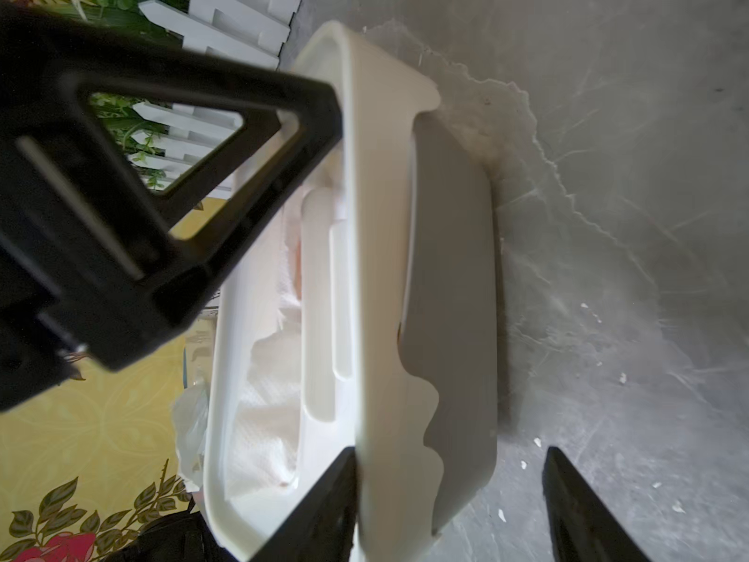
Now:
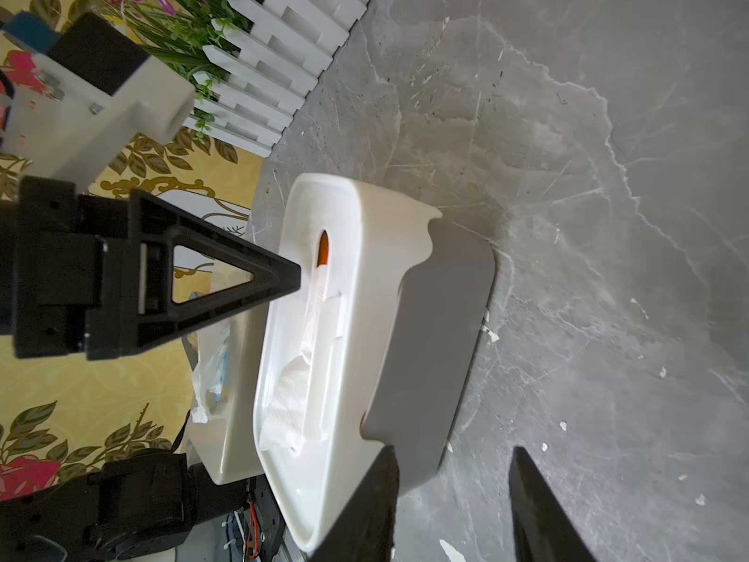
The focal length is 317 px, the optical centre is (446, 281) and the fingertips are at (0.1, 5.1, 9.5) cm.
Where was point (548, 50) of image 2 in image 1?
[464, 47]
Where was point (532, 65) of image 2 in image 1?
[451, 66]
